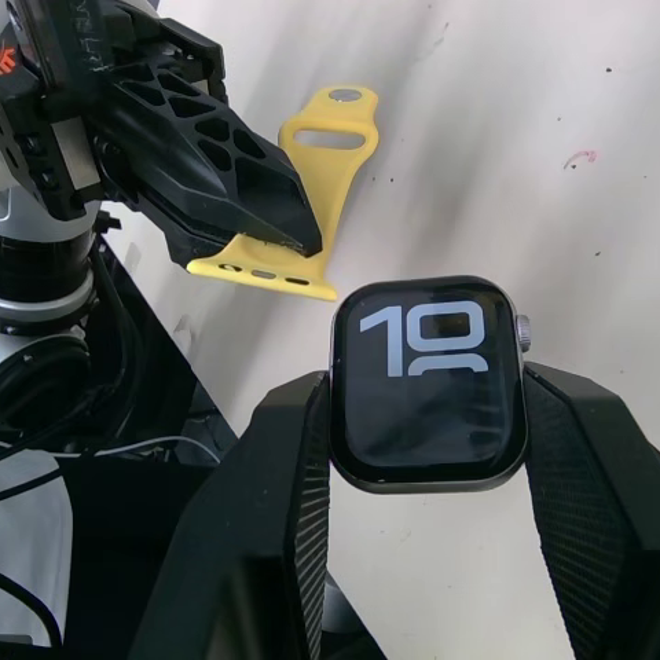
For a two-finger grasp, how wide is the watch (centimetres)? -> ~3.4 cm.
